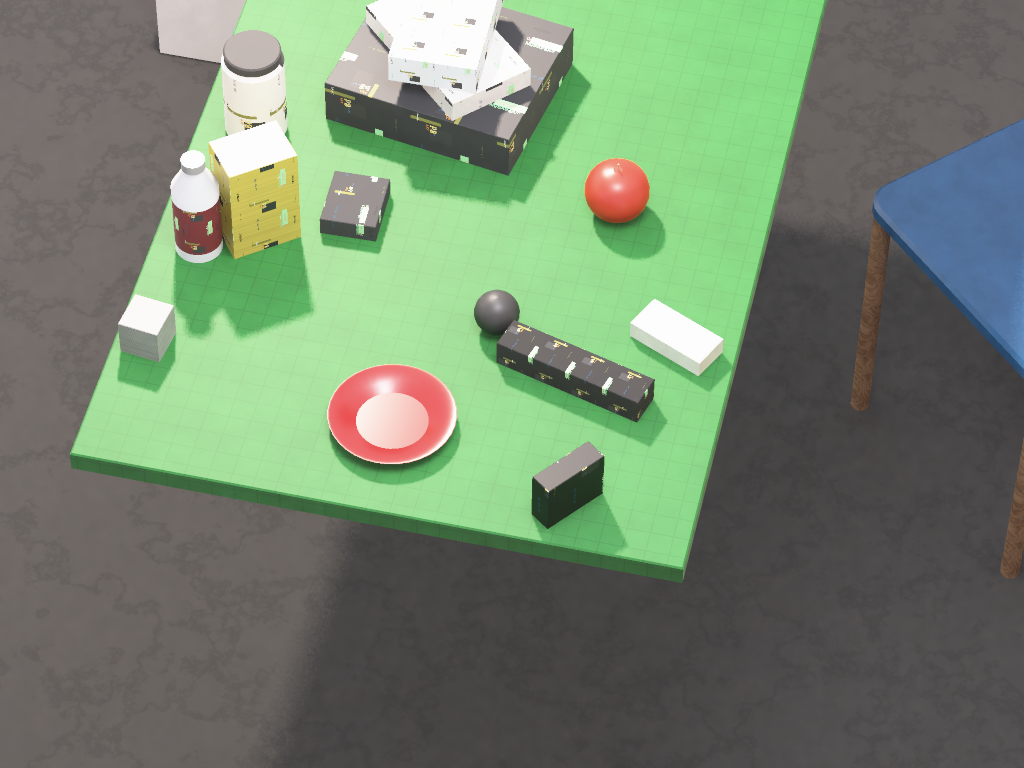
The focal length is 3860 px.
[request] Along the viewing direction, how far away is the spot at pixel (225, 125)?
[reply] Approximately 16.3 ft
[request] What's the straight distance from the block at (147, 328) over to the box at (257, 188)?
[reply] Approximately 0.7 ft
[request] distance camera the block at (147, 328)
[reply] Approximately 15.4 ft
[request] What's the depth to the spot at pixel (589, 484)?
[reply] Approximately 15.0 ft
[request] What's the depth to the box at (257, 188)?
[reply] Approximately 15.6 ft
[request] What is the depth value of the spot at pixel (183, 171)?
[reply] Approximately 15.6 ft
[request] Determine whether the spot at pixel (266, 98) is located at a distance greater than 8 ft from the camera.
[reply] Yes
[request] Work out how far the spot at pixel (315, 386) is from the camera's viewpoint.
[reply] Approximately 15.5 ft
